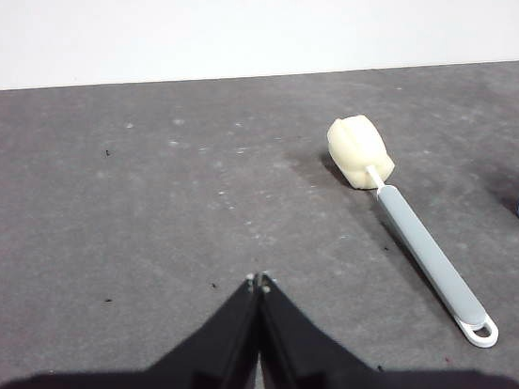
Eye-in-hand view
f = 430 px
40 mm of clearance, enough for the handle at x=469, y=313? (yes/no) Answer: Yes
